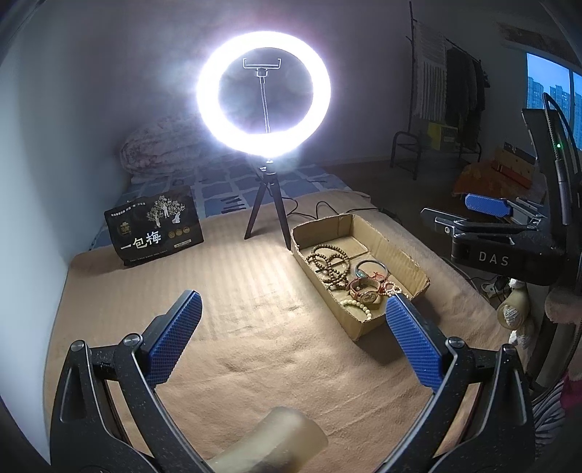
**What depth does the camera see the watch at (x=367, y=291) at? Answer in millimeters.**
From the viewpoint of this photo, the watch at (x=367, y=291) is 351 mm away.

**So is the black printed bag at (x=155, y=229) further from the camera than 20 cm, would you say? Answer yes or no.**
yes

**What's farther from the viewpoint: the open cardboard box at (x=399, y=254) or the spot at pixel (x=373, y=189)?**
Of the open cardboard box at (x=399, y=254) and the spot at pixel (x=373, y=189), the one farther from the camera is the spot at pixel (x=373, y=189).

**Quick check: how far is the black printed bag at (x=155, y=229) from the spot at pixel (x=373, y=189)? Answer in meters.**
The estimated distance from the spot at pixel (x=373, y=189) to the black printed bag at (x=155, y=229) is 1.445 m.

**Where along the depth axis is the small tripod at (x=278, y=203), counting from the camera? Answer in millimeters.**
In this image, the depth of the small tripod at (x=278, y=203) is roughly 498 mm.

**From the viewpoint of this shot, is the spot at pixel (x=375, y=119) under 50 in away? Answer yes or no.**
no

